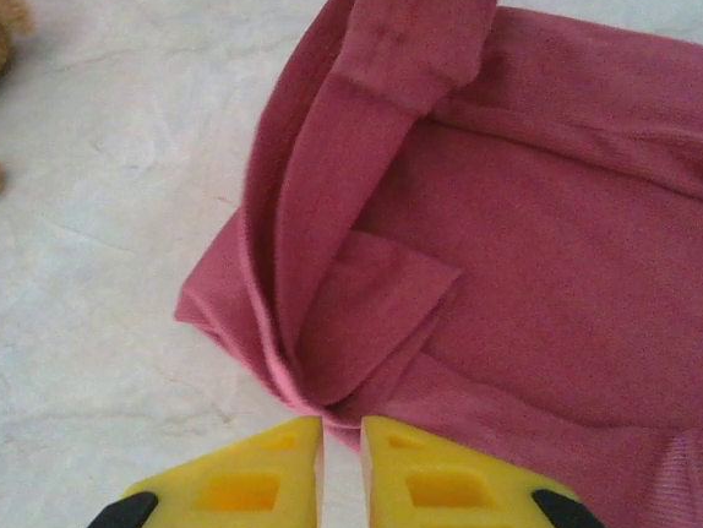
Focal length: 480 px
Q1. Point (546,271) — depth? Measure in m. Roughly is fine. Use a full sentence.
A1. From the lens, point (546,271) is about 0.19m away.

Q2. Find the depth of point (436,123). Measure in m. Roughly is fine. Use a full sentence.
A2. From where the picture was taken, point (436,123) is about 0.23m away.

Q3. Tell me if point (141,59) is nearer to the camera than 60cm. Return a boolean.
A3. True

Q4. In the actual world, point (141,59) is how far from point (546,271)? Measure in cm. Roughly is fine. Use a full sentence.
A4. Between point (141,59) and point (546,271), the distance is 29cm.

